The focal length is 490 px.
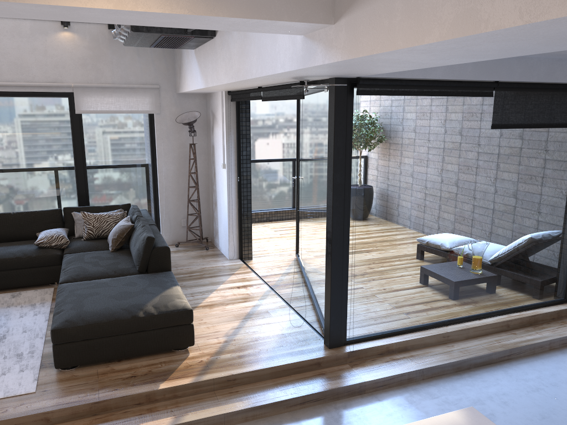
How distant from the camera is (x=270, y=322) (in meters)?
4.34

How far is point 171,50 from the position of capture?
6348 millimetres

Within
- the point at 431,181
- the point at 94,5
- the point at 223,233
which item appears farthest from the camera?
the point at 223,233

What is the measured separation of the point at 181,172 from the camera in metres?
6.71

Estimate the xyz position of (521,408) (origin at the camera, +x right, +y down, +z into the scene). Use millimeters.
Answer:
(1658, 1312, 3423)

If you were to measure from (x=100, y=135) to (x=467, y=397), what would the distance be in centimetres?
518

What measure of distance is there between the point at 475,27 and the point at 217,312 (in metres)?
3.58

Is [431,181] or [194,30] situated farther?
[194,30]

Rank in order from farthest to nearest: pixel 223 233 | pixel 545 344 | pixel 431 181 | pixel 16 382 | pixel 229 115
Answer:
pixel 223 233 > pixel 229 115 > pixel 545 344 > pixel 431 181 > pixel 16 382

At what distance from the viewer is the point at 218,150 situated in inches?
244

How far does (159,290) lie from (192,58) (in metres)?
2.68

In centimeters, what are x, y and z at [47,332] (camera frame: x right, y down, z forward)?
(-199, 95, 414)

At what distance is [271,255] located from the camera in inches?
254

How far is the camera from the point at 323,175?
412cm

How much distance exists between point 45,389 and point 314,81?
2.90 m

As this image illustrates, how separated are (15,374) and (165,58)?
4295mm

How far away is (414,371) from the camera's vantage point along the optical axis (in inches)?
147

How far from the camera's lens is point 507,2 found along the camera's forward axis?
1378mm

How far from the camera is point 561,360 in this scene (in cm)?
408

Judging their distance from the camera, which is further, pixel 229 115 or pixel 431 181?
pixel 229 115

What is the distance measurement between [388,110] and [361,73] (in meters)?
0.69

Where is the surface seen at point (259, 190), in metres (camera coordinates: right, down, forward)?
(-0.40, -0.51, 8.37)
